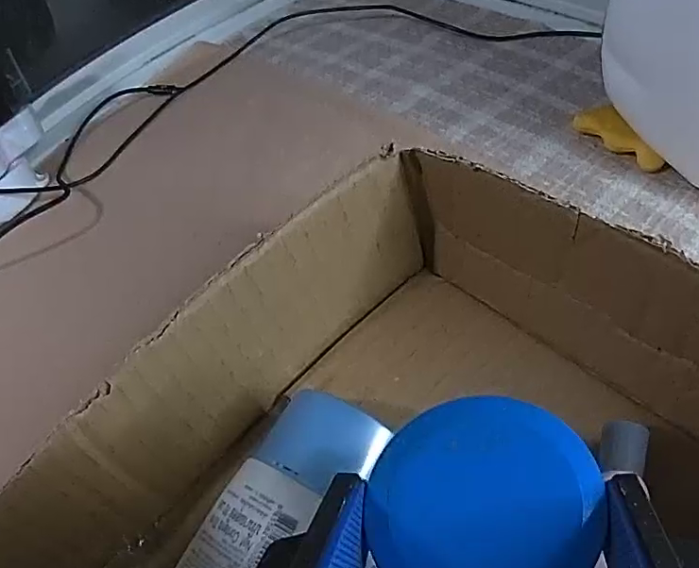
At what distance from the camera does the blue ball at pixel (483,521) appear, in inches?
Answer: Estimated at 4.0 in.
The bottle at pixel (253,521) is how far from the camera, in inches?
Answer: That's 6.1 in.
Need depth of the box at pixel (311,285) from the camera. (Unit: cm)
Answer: It's roughly 20.8 cm from the lens.
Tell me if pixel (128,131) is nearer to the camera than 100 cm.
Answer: Yep
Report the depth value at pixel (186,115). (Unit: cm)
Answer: Roughly 40.0 cm from the viewpoint.
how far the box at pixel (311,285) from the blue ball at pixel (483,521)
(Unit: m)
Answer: Approximately 0.122 m.
